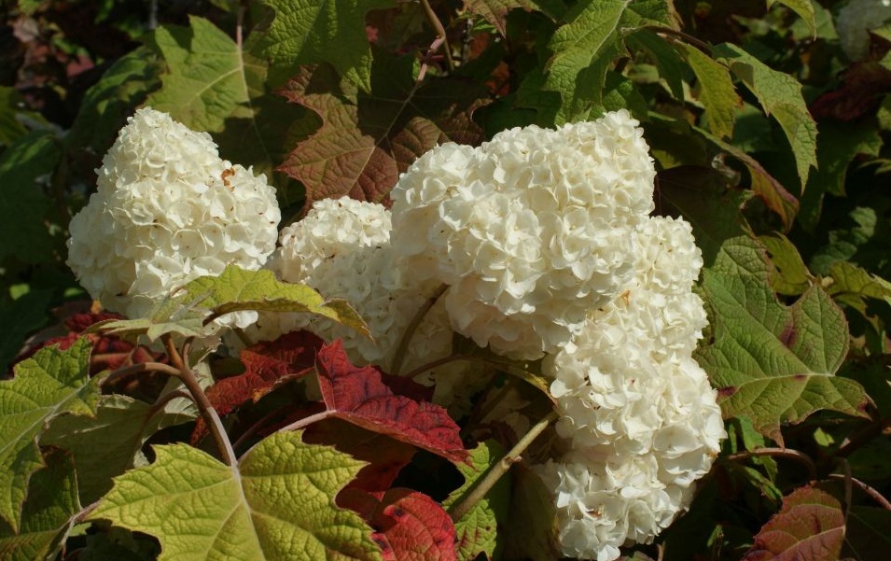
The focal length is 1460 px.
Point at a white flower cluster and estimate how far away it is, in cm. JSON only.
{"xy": [634, 402], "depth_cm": 92.4}
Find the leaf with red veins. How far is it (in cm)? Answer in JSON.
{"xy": [375, 126], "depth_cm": 118.3}
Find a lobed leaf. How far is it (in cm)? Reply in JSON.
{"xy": [243, 505], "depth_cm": 85.3}
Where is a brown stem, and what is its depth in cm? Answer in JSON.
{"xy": [207, 411], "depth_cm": 89.9}
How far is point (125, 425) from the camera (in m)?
0.97
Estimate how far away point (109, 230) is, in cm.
96.2
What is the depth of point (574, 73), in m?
1.07
